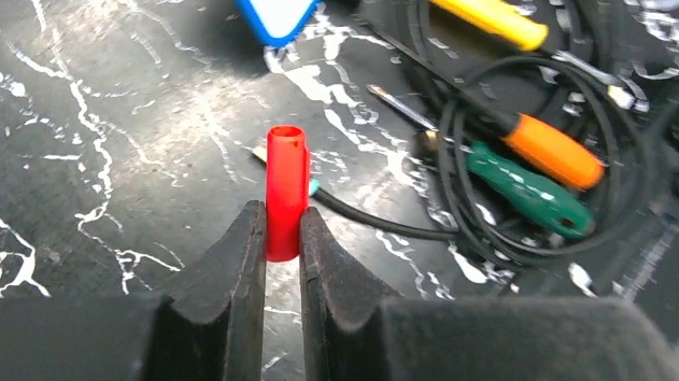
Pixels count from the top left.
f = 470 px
In reality, the red cap located at x=286, y=149 is 0.012 m wide.
From one end to the other, the red cap located at x=286, y=149 is roughly 0.041 m.
